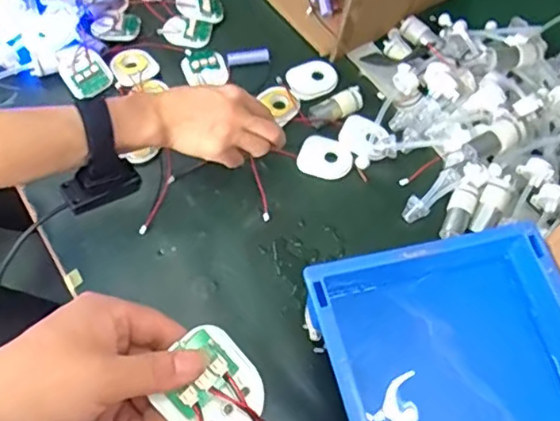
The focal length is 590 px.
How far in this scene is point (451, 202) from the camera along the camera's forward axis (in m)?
0.618

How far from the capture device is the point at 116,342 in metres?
0.288

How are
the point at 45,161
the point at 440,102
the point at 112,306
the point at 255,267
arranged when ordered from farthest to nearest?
the point at 440,102 → the point at 255,267 → the point at 45,161 → the point at 112,306

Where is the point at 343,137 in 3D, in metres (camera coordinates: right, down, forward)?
(0.071, -0.081, 0.657)

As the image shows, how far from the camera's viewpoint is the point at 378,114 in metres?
0.672

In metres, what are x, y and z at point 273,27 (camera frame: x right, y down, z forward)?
(-0.008, -0.229, 0.737)

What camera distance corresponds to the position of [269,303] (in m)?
0.571

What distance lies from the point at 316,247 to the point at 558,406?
0.864 ft

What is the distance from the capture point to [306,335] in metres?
0.555

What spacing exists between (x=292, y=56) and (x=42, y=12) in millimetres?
312

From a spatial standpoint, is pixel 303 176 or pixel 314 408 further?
pixel 303 176

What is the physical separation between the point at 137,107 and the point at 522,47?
430mm

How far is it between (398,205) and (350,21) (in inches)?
8.50

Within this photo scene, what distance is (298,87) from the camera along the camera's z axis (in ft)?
2.280

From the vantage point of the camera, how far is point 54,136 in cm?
49.5

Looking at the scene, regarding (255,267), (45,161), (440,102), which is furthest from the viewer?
(440,102)

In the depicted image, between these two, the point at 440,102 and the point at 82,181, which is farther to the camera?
the point at 440,102

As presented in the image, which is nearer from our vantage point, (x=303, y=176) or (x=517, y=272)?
(x=517, y=272)

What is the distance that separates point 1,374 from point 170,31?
0.564 m

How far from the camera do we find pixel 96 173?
0.538m

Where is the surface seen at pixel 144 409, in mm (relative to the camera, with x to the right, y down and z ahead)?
(-69, 101, 301)

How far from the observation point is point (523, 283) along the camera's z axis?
1.789 feet

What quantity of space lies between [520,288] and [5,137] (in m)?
0.471
